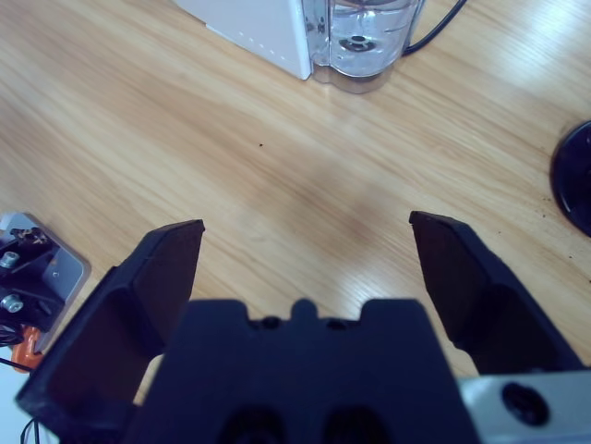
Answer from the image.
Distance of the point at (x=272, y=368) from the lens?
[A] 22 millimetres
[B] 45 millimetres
B
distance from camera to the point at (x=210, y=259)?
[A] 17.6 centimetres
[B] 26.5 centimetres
B
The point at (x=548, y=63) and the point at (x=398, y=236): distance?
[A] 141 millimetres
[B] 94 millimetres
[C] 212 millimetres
C
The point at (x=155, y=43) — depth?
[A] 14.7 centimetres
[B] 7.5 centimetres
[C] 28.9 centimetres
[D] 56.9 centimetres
C
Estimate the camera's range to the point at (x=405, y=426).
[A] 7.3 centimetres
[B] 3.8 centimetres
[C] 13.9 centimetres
B
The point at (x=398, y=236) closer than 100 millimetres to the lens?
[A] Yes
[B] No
B
